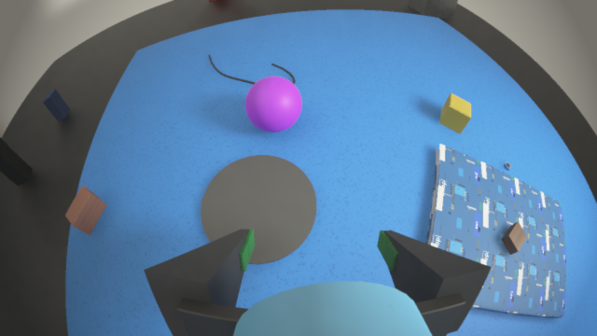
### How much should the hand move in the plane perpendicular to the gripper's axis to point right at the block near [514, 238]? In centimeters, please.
Right by 19.4 cm; down by 3.1 cm.

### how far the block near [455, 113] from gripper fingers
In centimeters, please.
22.7 cm.

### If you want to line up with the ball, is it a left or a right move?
Left.

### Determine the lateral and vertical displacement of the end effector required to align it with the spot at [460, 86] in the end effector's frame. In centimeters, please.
Right by 25.5 cm; up by 13.1 cm.

